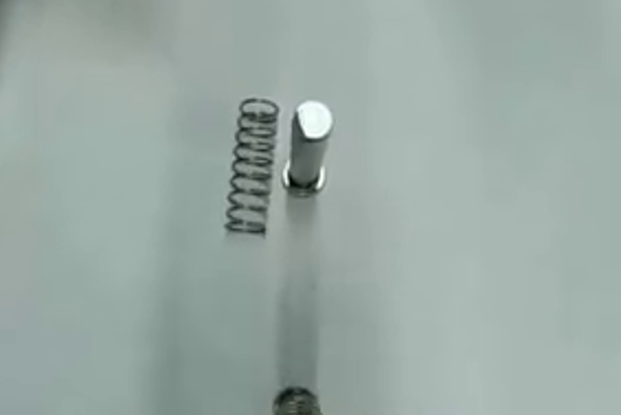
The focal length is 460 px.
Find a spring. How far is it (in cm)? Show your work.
Location: (255, 137)
Opposite edges: (246, 231), (260, 99)
Span in pixels = sqrt((260 - 246)^2 + (231 - 99)^2) = 133 px
Physical span: about 5.6 cm
Depth = focal length * physical span / span in pixels = 460 * 5.6 / 133 = 19.4 cm
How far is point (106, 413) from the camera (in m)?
0.165
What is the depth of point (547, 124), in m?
0.191
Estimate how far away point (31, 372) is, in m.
0.168
